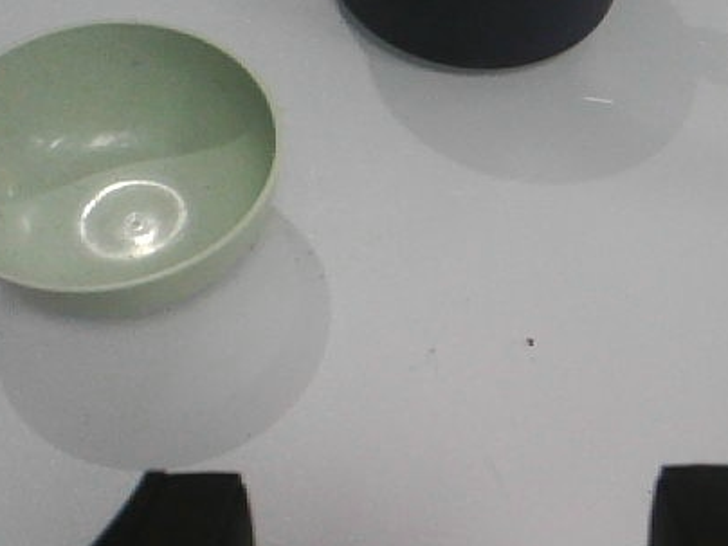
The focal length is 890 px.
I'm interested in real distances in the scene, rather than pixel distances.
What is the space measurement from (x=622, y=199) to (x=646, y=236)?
0.023 metres

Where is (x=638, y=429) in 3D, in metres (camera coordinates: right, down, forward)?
(0.113, 0.064, 0.356)

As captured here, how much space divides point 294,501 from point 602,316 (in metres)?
0.155

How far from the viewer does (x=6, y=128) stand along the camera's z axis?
39.6 centimetres

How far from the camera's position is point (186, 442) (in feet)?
1.155

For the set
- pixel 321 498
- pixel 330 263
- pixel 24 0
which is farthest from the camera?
pixel 24 0

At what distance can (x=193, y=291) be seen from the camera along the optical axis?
358mm

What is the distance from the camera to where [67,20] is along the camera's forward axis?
18.64 inches

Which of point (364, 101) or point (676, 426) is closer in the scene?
point (676, 426)

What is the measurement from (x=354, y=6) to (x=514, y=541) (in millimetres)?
279

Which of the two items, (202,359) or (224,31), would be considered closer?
(202,359)

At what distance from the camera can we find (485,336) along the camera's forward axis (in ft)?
1.241

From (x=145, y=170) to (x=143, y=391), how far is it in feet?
0.372

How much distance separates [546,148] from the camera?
0.435 m

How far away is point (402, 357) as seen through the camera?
37.2 centimetres

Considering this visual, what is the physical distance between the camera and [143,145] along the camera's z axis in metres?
0.429

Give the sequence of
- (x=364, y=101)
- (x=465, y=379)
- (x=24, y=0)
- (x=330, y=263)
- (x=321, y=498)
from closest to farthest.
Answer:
(x=321, y=498) → (x=465, y=379) → (x=330, y=263) → (x=364, y=101) → (x=24, y=0)

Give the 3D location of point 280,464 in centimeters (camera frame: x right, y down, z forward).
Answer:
(-3.2, 7.4, 34.7)

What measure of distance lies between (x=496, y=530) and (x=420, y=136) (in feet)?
0.647

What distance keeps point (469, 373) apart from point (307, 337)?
0.230 ft

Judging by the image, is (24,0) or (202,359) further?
(24,0)

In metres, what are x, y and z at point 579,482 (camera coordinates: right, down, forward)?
(0.085, 0.083, 0.344)

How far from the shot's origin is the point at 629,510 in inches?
13.30
